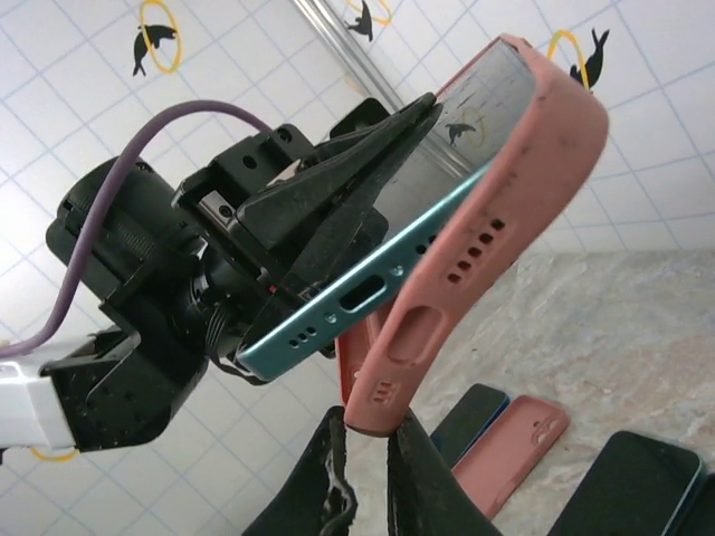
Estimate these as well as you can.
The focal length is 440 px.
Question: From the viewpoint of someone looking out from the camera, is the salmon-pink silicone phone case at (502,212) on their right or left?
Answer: right

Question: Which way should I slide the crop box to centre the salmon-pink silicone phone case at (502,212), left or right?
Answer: right

